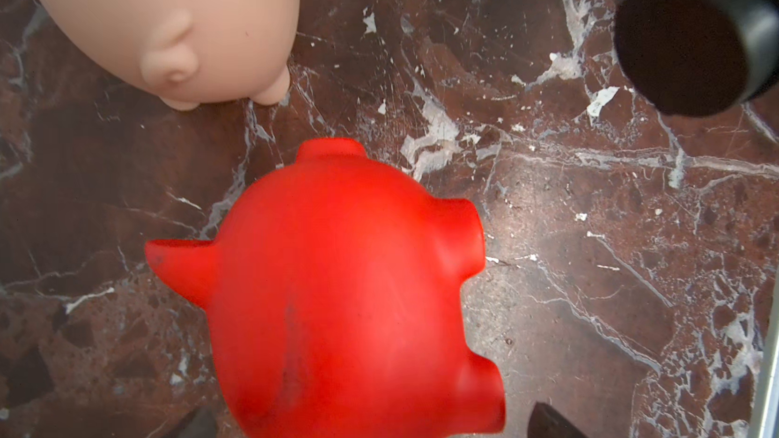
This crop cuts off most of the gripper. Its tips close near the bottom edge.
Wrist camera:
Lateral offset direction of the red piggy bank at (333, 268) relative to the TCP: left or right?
left
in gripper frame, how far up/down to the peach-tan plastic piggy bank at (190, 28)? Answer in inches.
up: 4.0
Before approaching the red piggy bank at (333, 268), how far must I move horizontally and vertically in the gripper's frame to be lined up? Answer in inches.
left: 0.4; up: 1.7
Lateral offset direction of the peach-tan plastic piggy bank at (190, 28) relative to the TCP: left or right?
left
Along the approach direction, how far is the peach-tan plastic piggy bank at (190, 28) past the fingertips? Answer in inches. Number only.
2.6
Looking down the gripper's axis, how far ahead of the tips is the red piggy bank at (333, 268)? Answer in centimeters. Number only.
1.1
